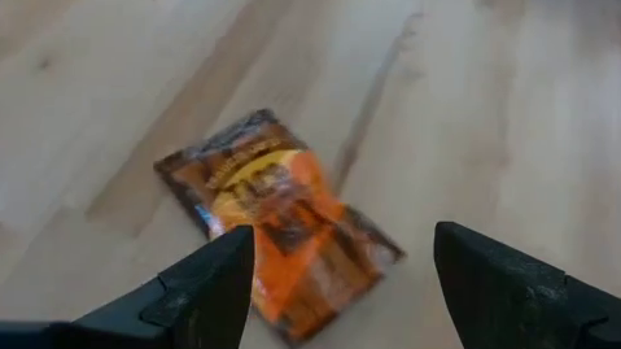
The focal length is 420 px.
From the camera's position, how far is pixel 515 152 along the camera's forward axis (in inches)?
11.42

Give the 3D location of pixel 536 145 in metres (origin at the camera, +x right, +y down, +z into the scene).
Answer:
(0.158, -0.020, 0.297)

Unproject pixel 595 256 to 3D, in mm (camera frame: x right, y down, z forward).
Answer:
(176, 50, 261)

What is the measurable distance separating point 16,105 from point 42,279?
10.7cm

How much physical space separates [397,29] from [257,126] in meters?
0.151

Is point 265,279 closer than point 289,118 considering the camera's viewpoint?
Yes

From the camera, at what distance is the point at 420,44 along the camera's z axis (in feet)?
1.069

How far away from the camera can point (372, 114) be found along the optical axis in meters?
0.283

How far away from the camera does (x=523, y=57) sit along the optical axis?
1.117 feet

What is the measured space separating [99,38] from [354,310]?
234 mm

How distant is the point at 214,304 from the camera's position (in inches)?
2.94

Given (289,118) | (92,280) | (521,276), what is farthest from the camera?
(289,118)

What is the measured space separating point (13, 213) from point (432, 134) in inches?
9.82

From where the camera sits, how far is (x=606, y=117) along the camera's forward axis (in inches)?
12.76

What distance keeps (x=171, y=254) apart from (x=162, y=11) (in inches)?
7.06

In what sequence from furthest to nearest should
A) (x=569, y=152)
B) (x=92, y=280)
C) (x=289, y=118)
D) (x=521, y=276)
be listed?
(x=569, y=152) → (x=289, y=118) → (x=92, y=280) → (x=521, y=276)

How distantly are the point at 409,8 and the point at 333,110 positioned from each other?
0.133 m

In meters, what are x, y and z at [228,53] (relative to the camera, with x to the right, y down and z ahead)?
(-0.056, -0.083, 0.285)

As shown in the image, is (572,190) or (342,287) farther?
(572,190)

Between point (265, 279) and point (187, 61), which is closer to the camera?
point (265, 279)

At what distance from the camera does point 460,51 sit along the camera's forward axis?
0.330 m

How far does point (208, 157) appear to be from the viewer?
0.239 metres

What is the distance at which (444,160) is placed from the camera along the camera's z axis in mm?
276
